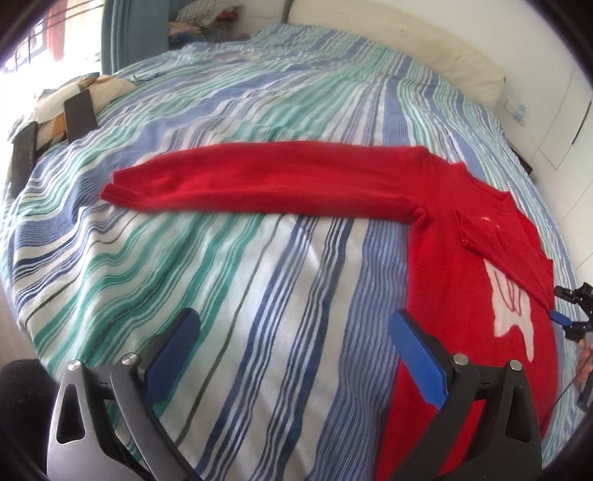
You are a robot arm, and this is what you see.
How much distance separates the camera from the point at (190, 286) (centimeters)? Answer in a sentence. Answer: In camera coordinates, the point at (190, 286) has a depth of 14.2 centimetres.
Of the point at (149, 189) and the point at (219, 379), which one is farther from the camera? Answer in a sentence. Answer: In this photo, of the point at (219, 379) and the point at (149, 189), the more distant one is the point at (149, 189).
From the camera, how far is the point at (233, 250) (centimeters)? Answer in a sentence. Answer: The camera sees the point at (233, 250) at a depth of 16.1 centimetres.
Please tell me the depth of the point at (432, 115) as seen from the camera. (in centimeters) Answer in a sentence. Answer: The range from the camera to the point at (432, 115) is 54.6 centimetres.
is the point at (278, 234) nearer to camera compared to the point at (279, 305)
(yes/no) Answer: No
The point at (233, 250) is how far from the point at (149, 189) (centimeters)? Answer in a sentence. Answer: The direct distance between the point at (149, 189) and the point at (233, 250) works out to 11.1 centimetres.
